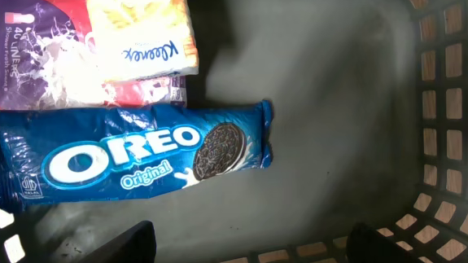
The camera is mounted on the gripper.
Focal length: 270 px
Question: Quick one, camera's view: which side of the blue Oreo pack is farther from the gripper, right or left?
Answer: Left

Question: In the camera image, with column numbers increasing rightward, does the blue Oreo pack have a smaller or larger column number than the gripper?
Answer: Smaller

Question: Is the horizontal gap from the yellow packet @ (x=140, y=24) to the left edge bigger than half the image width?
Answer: No

